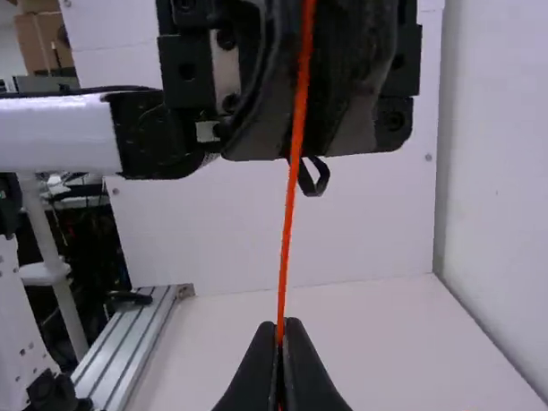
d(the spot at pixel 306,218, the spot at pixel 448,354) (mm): 405
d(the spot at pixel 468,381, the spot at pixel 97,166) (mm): 643
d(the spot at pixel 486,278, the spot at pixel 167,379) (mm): 652
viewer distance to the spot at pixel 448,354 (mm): 634
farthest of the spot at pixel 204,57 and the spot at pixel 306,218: spot at pixel 306,218
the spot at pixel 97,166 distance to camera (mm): 239
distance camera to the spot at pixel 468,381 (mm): 573
